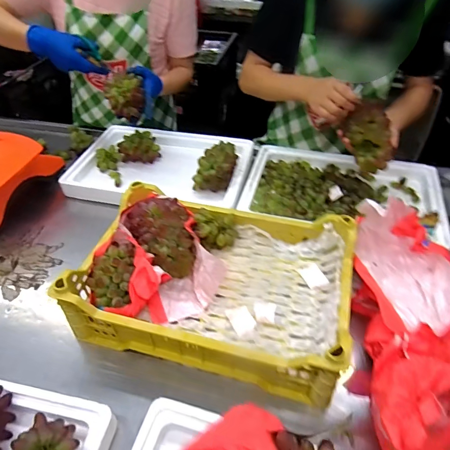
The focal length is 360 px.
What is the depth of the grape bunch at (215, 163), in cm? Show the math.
Edges: (222, 140), (206, 191)
Physical span ≈ 13.5 cm
Span in pixels = √((222 - 206)² + (191 - 140)²) = 53 px
Depth = focal length · physical span / span in pixels = 360 · 13.5 / 53 = 91.7 cm
